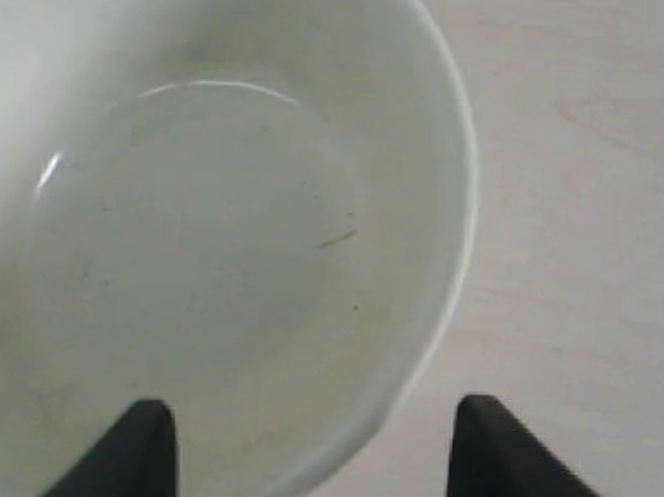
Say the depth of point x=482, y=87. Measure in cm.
Around 20 cm.

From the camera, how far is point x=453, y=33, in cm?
Around 21 cm.

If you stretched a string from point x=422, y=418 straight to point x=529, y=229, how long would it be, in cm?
Around 5 cm.

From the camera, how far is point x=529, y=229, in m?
Around 0.19 m.

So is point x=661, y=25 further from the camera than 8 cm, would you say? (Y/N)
Y.

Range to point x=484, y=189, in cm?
Around 20 cm.

